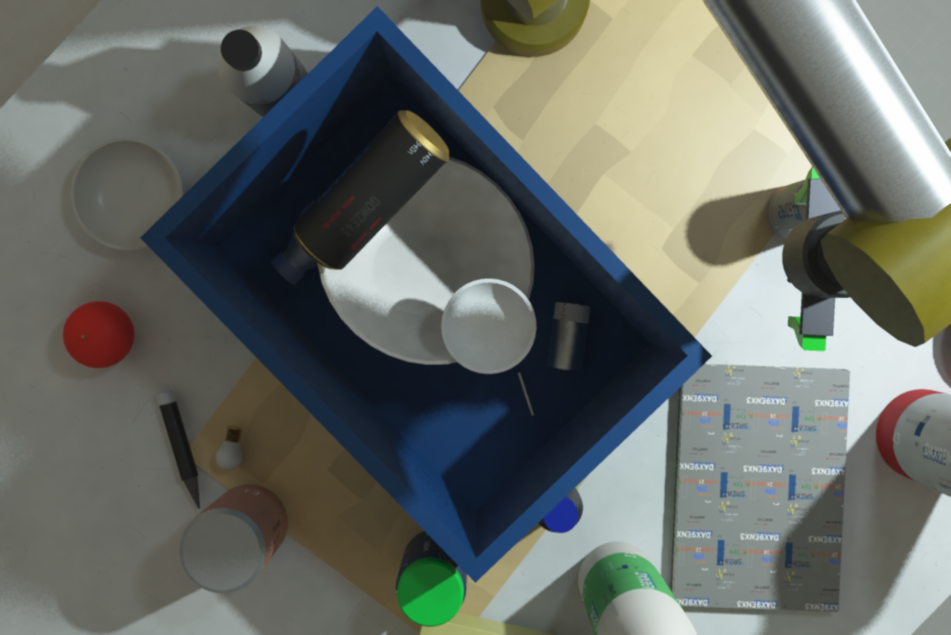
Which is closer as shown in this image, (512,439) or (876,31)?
(512,439)

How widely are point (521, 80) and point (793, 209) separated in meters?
0.279

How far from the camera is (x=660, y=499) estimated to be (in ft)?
3.140

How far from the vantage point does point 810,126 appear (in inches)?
19.49

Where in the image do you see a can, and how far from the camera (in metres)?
(233, 538), 0.845 metres

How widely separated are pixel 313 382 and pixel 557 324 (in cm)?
24.1

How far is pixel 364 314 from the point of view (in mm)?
857

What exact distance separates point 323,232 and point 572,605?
44.7cm

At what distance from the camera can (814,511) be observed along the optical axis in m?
0.940

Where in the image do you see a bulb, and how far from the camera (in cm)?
(230, 450), 93.2 cm

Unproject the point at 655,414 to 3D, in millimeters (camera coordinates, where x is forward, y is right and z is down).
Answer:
(955, 174, 94)

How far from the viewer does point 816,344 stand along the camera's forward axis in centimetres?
71.4

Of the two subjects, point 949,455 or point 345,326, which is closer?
point 949,455

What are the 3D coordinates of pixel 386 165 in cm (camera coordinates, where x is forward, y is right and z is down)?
(75.2, -6.8, -11.6)

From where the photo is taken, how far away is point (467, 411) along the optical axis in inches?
37.35

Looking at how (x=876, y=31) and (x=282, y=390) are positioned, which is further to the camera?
(x=876, y=31)

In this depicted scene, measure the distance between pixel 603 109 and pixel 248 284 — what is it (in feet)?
1.223

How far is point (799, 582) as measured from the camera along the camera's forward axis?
942 mm

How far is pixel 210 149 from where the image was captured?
94.7 centimetres
